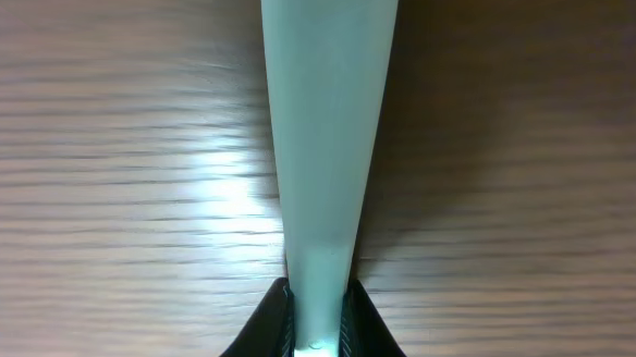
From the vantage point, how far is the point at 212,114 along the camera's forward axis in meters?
0.078

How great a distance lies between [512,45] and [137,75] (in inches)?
2.96

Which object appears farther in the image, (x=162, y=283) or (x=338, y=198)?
(x=162, y=283)

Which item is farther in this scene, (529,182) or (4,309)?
(4,309)

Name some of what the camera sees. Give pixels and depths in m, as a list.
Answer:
- handle [328, 126]: 0.068 m

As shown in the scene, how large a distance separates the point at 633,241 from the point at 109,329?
0.155 metres

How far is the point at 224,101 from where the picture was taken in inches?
2.99

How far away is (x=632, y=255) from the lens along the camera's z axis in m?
0.085

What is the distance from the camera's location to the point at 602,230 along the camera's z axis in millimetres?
83

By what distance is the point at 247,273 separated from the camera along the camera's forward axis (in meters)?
0.100

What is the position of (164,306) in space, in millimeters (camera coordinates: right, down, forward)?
(-48, 41, 111)

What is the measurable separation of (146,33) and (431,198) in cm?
7.1

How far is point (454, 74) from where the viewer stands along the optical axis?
69 millimetres

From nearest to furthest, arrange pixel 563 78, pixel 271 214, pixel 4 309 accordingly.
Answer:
pixel 563 78 → pixel 271 214 → pixel 4 309

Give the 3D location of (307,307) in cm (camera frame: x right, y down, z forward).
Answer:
(-0.3, 3.3, 9.1)

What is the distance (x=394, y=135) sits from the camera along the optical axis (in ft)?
0.250

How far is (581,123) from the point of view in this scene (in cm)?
7.1

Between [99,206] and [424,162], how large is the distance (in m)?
0.084
